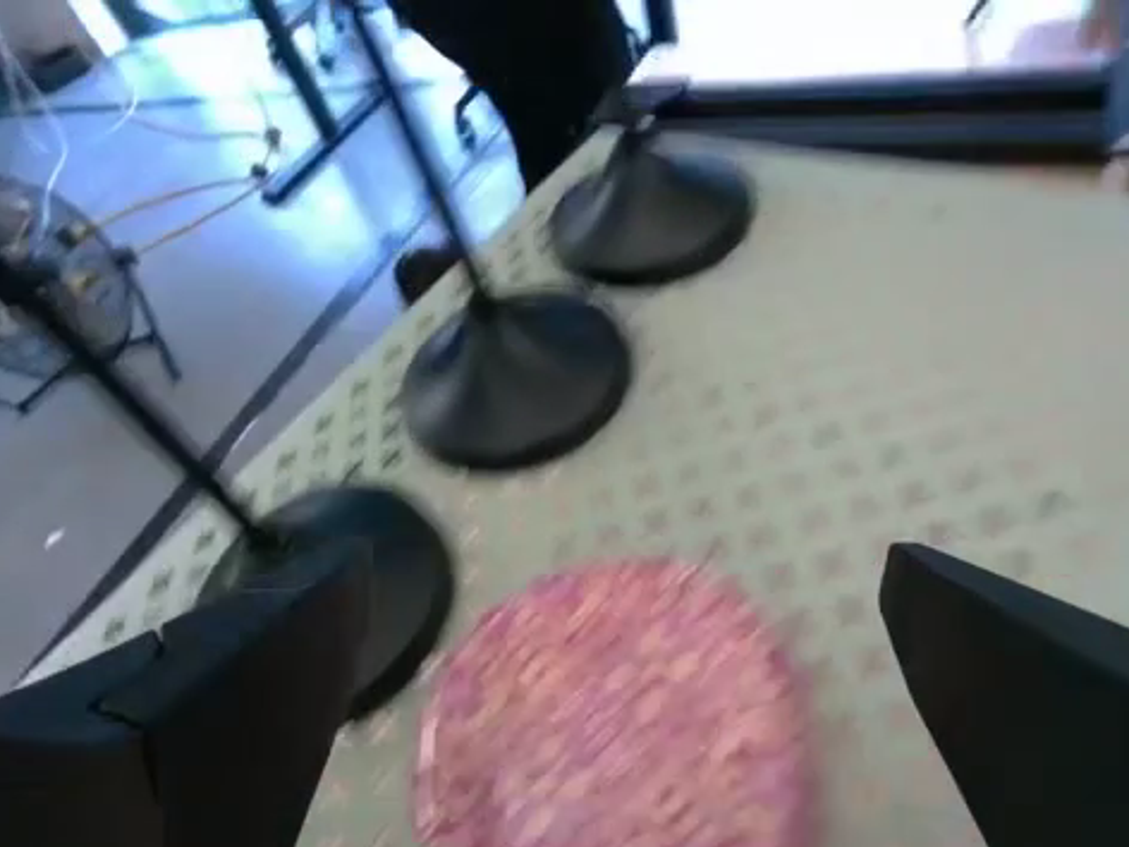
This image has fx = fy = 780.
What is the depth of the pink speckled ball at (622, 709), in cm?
11.8
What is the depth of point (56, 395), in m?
2.185
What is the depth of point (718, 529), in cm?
17.8
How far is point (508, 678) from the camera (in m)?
0.122
